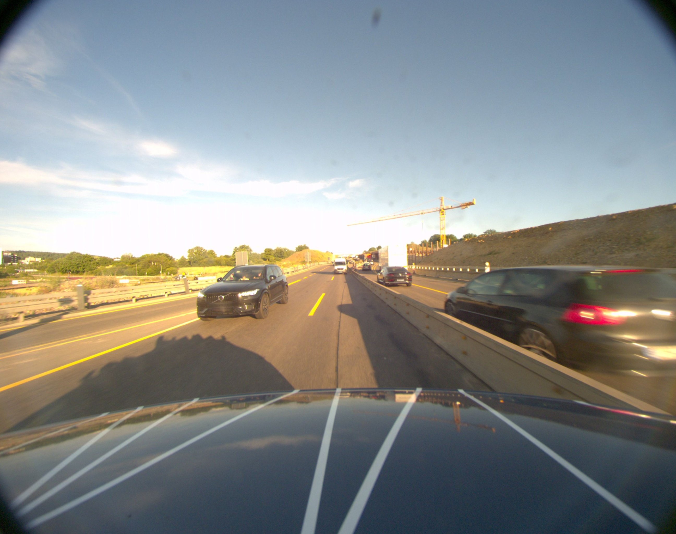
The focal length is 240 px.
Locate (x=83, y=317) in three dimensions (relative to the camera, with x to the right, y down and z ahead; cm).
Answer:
(-1050, 196, 975)

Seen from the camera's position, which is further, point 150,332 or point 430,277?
point 430,277

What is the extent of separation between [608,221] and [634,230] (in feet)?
10.8

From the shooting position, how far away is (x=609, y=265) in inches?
566

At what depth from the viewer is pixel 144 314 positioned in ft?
32.9

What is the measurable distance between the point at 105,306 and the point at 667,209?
111 ft

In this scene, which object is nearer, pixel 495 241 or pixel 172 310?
pixel 172 310

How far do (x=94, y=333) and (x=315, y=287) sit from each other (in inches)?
488

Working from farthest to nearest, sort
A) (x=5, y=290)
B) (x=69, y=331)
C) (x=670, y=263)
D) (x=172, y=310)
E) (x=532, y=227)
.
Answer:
(x=5, y=290) → (x=532, y=227) → (x=670, y=263) → (x=172, y=310) → (x=69, y=331)

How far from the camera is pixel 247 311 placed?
6841 mm

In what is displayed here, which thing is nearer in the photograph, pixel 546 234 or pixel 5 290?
pixel 546 234

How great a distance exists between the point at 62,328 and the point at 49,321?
1914 mm

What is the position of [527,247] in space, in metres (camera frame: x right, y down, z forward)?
(18.69, -2.21, 23.61)

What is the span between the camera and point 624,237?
626 inches

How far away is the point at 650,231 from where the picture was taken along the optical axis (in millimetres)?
14898

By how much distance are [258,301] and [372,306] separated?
4.46 meters

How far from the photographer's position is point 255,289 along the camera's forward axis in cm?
733

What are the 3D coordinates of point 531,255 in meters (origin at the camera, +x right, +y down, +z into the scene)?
(17.36, -1.30, 21.43)

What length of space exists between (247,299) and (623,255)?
21655 mm

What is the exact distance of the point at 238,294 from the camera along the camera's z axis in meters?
6.74

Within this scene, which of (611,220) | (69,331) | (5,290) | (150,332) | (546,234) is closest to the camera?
(150,332)

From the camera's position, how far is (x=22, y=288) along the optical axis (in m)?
55.4

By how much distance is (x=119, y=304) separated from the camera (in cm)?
1281
